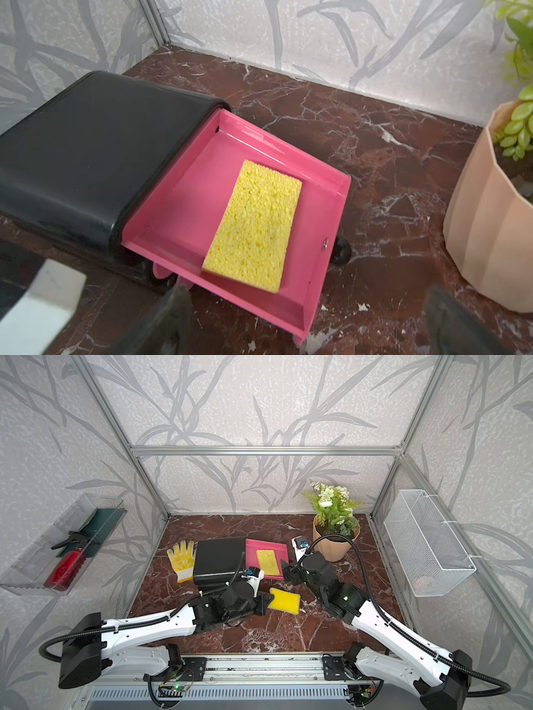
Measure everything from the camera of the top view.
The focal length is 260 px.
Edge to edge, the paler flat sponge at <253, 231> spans 2.9 inches.
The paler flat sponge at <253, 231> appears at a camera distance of 10.9 inches.
